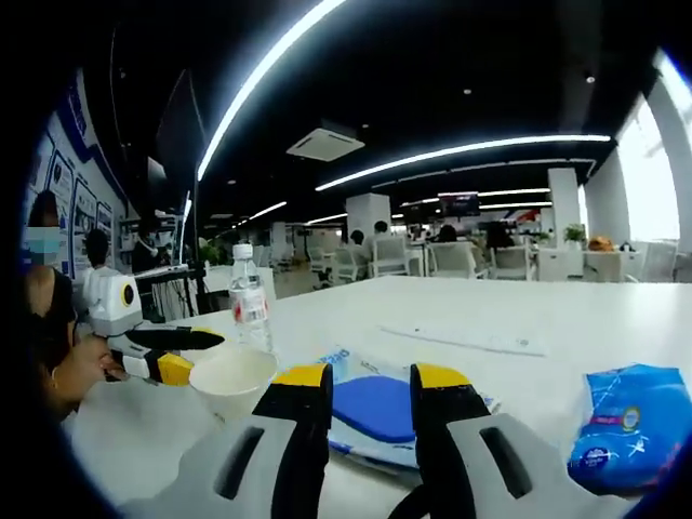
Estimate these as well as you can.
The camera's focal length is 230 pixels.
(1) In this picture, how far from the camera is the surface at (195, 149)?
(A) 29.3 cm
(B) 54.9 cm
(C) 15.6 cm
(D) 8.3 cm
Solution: (B) 54.9 cm
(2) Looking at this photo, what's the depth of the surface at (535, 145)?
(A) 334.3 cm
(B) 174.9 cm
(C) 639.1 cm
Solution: (A) 334.3 cm
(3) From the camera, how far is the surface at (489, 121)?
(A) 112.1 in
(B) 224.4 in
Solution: (A) 112.1 in
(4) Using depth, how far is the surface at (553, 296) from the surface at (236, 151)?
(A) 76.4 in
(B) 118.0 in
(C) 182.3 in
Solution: (C) 182.3 in
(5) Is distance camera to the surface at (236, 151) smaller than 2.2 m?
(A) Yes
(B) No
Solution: (B) No
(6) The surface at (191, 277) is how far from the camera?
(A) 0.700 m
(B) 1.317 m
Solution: (A) 0.700 m
